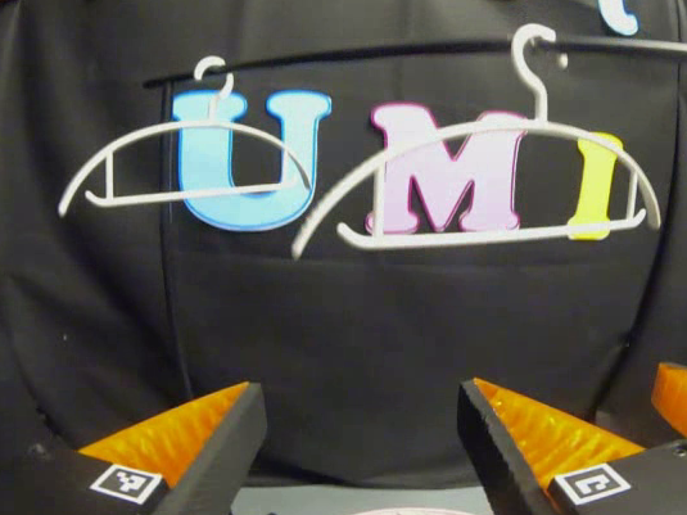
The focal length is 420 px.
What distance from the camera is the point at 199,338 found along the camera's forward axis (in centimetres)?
87.4

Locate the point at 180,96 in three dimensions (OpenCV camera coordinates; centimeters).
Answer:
(-32.1, -33.9, 69.1)

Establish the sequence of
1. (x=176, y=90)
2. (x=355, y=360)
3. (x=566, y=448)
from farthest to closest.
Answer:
(x=355, y=360), (x=176, y=90), (x=566, y=448)

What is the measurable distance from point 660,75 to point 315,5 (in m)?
0.92

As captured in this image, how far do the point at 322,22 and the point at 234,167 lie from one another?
14.65 inches

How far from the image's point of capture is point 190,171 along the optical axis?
2.432 ft

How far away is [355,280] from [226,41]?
0.61 metres

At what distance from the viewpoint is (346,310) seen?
86.7 centimetres

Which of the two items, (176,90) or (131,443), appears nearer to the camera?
(131,443)

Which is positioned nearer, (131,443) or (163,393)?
(131,443)

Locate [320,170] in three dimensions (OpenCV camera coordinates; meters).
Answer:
(-0.046, -0.190, 0.774)

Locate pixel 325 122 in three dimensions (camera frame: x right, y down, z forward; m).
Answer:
(-0.036, -0.291, 0.745)

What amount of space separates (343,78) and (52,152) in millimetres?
649

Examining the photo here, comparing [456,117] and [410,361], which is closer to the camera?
[456,117]

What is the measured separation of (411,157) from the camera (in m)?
0.77

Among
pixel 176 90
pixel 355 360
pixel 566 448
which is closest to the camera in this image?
pixel 566 448

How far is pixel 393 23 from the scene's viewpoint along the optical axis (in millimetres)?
689

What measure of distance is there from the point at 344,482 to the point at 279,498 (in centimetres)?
21.2

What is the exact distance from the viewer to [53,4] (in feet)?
1.86

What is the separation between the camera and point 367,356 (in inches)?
35.63

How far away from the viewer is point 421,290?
2.792 ft

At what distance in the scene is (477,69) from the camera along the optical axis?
718 millimetres

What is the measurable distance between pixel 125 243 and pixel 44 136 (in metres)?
0.33
